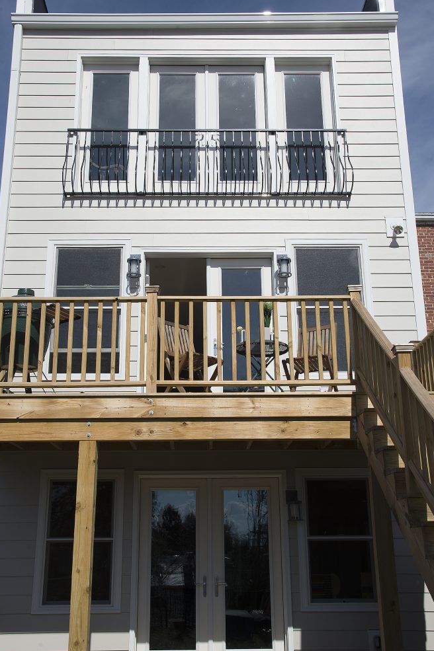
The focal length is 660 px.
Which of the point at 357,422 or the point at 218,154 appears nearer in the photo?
the point at 357,422

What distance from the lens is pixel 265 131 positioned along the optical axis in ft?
27.2

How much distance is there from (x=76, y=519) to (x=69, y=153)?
15.3 ft

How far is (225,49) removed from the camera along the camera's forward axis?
861 centimetres

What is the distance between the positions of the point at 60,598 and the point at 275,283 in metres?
4.17

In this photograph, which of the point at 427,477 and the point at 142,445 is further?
the point at 142,445

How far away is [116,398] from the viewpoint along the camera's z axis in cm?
591

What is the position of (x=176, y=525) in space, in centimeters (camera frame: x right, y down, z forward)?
(-44, 217, 711)

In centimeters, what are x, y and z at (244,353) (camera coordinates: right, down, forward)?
(30, 31, 719)

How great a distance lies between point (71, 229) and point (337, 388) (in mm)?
3674

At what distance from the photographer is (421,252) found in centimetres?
1228

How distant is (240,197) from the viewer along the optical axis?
806cm

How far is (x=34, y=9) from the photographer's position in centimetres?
874

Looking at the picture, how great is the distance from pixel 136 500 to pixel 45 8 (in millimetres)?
6914

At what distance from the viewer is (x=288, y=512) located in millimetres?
7094

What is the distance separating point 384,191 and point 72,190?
383 centimetres

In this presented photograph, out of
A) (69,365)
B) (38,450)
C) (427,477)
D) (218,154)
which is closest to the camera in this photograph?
(427,477)

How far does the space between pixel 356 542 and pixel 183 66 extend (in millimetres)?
6308

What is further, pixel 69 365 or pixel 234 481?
pixel 234 481

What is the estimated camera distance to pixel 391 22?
28.3 ft

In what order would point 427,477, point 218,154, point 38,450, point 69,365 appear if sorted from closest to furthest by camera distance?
point 427,477, point 69,365, point 38,450, point 218,154

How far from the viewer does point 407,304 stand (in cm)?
771

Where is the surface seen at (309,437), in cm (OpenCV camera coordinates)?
(84, 101, 594)
